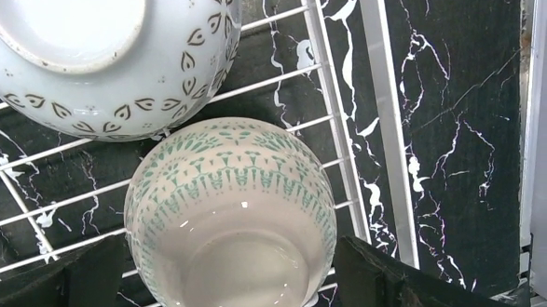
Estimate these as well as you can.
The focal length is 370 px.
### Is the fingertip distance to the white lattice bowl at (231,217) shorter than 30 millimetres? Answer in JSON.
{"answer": true}

